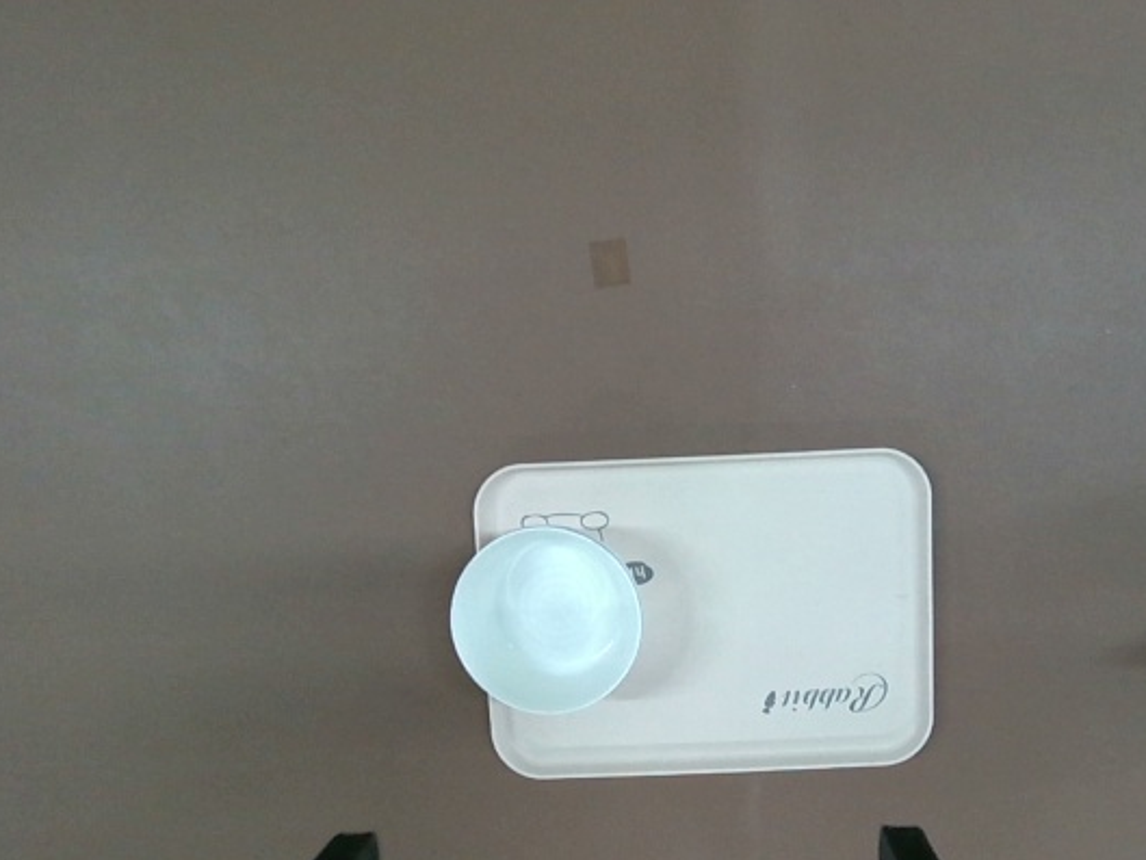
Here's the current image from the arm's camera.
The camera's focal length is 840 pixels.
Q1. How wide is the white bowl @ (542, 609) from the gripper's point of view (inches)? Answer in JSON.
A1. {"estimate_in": 4.6}

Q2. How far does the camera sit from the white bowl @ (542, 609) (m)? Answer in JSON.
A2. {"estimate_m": 0.563}

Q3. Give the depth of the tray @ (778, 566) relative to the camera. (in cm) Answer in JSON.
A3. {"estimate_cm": 57.3}

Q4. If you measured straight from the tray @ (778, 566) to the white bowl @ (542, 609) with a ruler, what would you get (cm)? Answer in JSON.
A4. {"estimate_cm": 16.2}

